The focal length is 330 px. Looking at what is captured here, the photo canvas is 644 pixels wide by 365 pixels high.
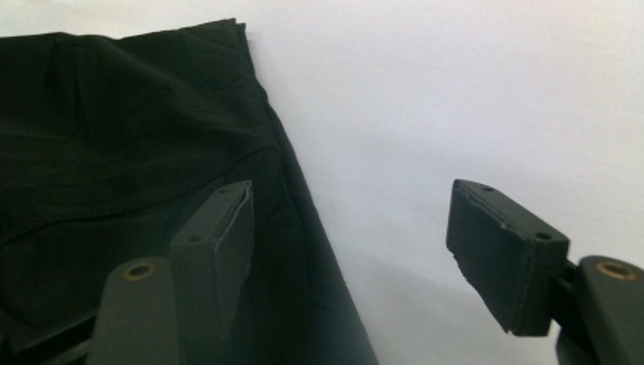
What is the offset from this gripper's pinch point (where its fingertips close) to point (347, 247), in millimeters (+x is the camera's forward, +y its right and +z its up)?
(38, 3, -23)

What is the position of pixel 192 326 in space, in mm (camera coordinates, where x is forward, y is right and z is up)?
(58, -23, -25)

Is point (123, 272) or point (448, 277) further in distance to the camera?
point (448, 277)

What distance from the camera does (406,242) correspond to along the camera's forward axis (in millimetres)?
150

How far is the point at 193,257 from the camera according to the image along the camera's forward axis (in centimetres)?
6.2

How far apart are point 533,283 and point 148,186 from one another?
0.162m

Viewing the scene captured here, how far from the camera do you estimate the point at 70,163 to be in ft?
0.584

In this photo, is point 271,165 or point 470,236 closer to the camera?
point 470,236

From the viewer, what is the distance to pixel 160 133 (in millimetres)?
181

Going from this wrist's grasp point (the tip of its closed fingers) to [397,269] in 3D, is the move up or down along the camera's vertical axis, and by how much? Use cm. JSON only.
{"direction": "down", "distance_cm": 3.1}

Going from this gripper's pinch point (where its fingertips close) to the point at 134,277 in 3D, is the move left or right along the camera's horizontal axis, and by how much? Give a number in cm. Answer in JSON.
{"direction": "left", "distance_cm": 4.5}

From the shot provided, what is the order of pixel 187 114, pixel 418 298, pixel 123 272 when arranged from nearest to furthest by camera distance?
pixel 123 272 → pixel 418 298 → pixel 187 114

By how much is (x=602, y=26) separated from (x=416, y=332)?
0.252m

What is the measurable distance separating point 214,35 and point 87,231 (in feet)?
0.478

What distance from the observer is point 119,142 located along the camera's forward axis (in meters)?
0.182

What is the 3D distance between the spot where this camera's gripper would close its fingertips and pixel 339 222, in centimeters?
4.6

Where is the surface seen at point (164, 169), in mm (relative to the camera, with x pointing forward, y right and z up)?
(166, -79, 6)

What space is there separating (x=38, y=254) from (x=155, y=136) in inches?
2.97

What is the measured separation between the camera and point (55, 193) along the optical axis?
0.166 meters

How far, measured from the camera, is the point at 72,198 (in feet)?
0.537

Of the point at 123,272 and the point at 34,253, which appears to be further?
the point at 34,253

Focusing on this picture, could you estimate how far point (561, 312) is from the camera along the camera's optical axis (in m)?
0.064

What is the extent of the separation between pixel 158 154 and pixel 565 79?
244 millimetres

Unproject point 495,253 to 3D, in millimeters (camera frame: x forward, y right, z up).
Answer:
(77, 41, -17)

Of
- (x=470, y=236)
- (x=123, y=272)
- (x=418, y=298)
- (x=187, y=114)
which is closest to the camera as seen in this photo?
(x=123, y=272)

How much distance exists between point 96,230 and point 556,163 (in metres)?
0.226

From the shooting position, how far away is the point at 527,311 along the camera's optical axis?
0.229ft
